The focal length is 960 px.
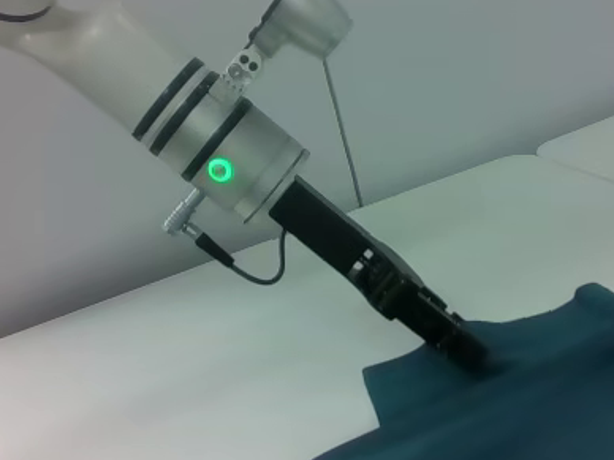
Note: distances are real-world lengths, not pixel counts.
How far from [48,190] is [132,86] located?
1.128ft

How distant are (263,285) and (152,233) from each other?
14.4 cm

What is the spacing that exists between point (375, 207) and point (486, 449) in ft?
1.416

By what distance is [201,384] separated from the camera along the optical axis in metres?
0.667

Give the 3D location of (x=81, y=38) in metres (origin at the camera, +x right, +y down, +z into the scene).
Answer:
(-0.125, -0.106, 0.539)

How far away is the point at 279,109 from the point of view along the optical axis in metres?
0.888

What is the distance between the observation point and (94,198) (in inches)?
34.13

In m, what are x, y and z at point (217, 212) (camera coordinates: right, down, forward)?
(-0.084, -0.016, 0.903)

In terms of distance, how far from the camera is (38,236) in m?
0.864

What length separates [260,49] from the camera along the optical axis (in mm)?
556

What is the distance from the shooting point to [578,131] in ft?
3.103

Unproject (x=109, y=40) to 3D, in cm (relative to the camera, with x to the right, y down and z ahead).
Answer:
(-10.9, -10.6, 54.0)

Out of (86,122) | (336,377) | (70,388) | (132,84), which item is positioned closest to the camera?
(132,84)

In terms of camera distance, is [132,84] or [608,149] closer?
[132,84]

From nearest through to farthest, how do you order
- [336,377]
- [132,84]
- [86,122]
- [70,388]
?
[132,84] → [336,377] → [70,388] → [86,122]

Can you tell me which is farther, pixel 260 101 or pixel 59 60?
pixel 260 101

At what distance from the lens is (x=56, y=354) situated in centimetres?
78.4

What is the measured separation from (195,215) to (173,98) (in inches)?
14.58

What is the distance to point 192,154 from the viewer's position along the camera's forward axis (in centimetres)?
54.3

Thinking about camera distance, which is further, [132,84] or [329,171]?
[329,171]

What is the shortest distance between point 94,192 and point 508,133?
1.338 ft

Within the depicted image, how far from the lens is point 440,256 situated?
2.485ft

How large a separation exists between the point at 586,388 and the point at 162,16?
0.496 metres
